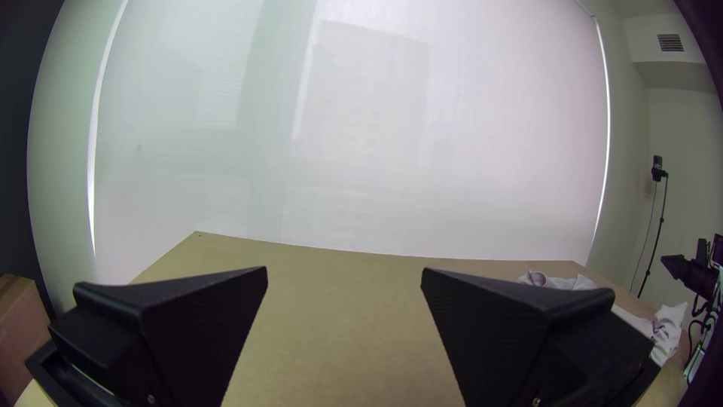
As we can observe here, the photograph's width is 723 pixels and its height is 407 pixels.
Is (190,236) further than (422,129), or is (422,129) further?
(422,129)

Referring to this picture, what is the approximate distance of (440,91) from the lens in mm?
556

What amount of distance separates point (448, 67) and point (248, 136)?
505 mm

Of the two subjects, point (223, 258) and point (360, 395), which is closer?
point (360, 395)

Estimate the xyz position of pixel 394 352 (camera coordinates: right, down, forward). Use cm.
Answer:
(5.8, 17.2, 26.8)

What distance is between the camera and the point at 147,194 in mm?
509

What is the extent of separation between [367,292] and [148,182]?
1.850 feet

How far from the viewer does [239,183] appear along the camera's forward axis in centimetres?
53.8

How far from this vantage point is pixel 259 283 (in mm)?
97

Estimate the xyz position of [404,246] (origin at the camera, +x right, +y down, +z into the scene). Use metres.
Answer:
(0.143, 0.097, 0.610)

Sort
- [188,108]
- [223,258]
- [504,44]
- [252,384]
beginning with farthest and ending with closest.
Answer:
[504,44], [188,108], [223,258], [252,384]

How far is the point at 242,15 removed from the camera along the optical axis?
1.511 feet

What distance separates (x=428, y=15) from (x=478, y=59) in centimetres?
17.6

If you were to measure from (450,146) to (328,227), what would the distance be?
34.9cm

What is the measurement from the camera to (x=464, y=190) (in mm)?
608

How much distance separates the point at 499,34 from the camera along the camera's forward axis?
1.760 feet

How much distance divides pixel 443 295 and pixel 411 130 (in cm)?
53.4

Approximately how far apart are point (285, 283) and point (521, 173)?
683 mm

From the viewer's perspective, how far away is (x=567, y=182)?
0.66 m

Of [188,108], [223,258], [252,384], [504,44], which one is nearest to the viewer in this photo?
[252,384]

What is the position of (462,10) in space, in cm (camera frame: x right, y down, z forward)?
(32.5, -54.7, 51.3)

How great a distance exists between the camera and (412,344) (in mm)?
286
